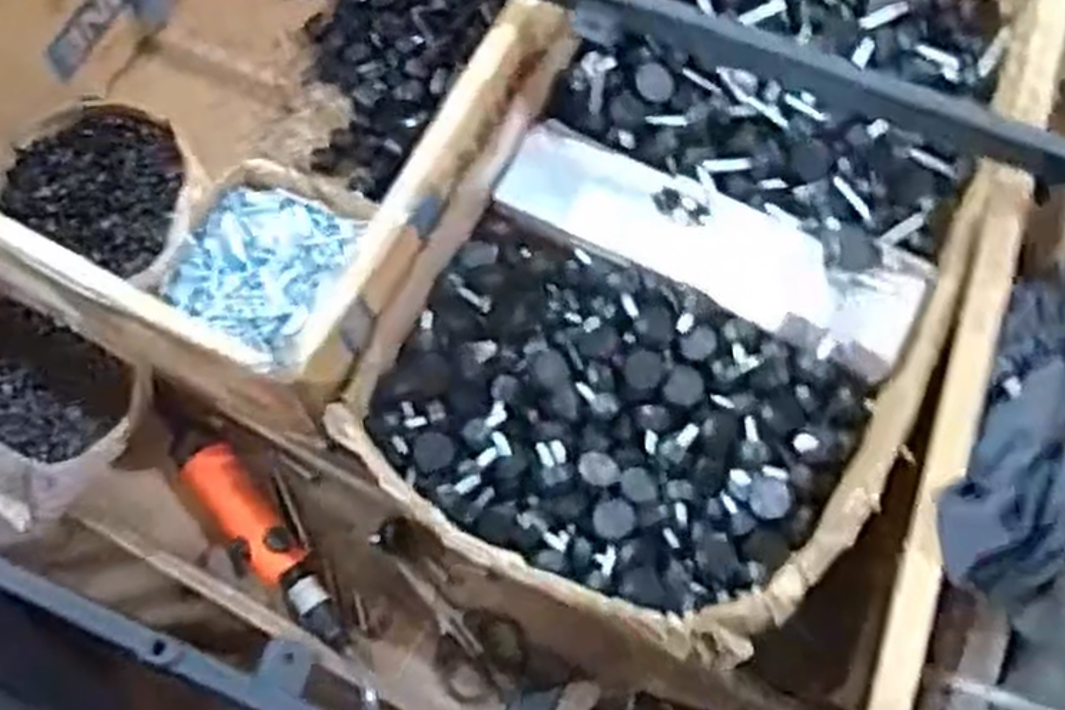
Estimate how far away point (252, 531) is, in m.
0.80
